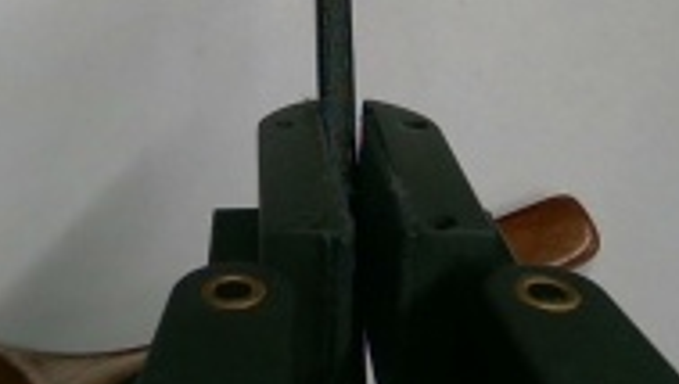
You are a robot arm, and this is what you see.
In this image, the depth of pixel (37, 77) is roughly 15.9 centimeters.
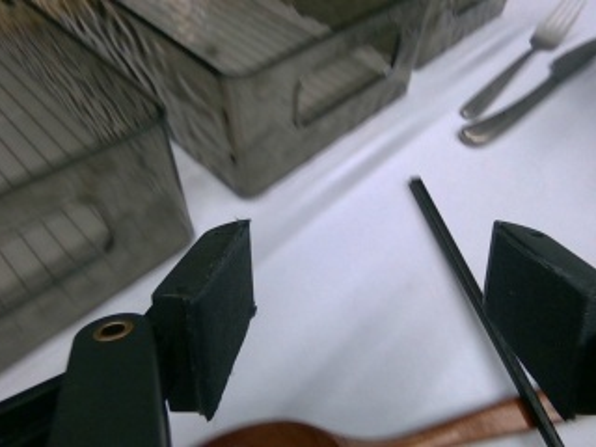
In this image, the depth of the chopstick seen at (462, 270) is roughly 19.5 centimeters.
